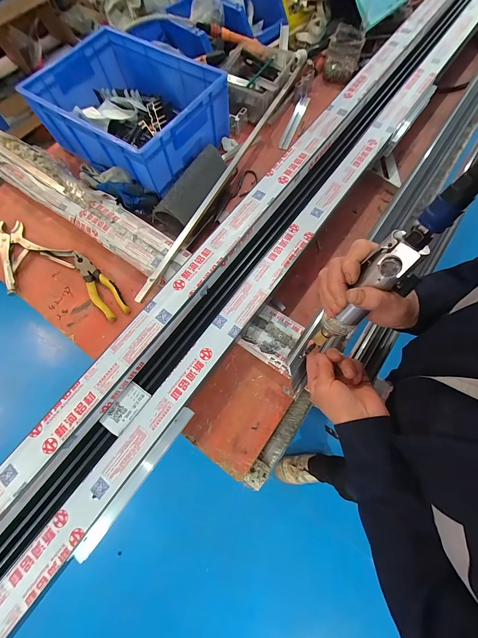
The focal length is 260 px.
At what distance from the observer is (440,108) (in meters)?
0.705

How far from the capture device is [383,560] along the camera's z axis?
0.260 metres

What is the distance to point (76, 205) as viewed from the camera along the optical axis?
583 millimetres

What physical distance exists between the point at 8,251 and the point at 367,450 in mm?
785

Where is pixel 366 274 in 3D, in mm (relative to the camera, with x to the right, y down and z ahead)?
(138, -48, 286)

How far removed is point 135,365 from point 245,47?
87.7cm

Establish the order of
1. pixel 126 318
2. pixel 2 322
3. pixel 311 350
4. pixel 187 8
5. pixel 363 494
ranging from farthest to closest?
pixel 2 322, pixel 187 8, pixel 126 318, pixel 311 350, pixel 363 494

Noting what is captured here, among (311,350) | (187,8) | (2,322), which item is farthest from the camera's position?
(2,322)

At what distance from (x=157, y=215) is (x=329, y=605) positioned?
1572mm

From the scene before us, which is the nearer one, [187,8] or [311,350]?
[311,350]

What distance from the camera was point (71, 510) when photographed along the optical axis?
340 mm

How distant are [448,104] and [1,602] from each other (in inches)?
51.86

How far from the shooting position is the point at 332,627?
3.338 ft

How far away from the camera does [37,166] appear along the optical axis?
0.623m

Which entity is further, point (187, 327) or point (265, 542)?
point (265, 542)

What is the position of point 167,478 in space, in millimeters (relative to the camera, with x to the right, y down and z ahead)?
(-388, 870, 1435)

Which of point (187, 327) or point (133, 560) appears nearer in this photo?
point (187, 327)

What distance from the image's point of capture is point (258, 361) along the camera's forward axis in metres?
0.512

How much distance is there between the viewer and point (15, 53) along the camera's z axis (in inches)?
57.01

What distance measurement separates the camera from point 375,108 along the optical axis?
56.9cm

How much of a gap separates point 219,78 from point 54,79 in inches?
16.15

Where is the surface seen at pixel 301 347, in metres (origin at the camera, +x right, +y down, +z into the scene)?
(0.104, 0.047, 0.436)

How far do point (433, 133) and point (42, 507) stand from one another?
1094 millimetres
